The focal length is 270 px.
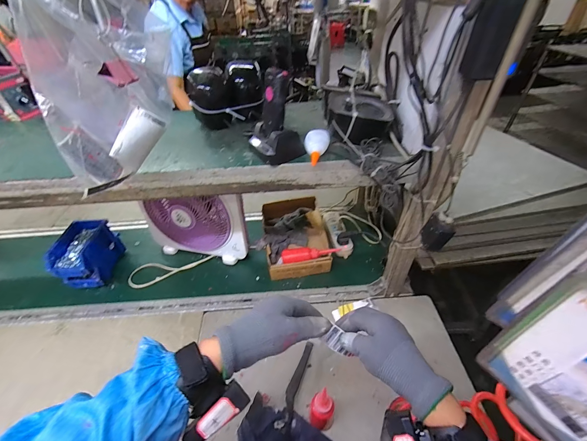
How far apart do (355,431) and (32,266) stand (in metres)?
1.093

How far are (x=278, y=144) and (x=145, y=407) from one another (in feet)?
1.261

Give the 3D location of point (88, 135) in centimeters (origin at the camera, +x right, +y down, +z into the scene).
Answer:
(-26.8, -11.1, 35.3)

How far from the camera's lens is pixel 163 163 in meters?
0.498

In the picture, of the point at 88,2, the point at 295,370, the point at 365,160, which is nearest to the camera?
the point at 88,2

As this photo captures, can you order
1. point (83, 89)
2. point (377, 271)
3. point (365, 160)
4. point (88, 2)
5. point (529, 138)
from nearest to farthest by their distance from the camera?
point (88, 2)
point (83, 89)
point (365, 160)
point (377, 271)
point (529, 138)

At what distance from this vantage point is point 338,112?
0.467 meters

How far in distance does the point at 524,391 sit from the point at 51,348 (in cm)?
90.8

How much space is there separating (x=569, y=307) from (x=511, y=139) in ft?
4.568

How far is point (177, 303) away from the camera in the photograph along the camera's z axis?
73.9 centimetres

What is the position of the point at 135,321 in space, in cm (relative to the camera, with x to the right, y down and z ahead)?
(-40.2, 25.7, 68.9)

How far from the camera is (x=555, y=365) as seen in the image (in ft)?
0.495

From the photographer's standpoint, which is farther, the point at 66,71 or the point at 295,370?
the point at 295,370

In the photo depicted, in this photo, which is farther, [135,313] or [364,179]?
[135,313]

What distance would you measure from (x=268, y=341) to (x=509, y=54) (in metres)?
0.360

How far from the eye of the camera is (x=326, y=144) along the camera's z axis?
498 mm

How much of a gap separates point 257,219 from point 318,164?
1.686 ft

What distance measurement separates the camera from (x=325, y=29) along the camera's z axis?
72.3 cm

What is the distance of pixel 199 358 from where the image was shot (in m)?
0.275

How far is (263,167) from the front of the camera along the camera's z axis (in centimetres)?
48.4

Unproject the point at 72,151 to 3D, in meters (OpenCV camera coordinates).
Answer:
(-0.271, -0.084, 0.332)

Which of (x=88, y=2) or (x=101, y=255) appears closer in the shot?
(x=88, y=2)

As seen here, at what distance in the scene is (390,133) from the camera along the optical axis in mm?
499
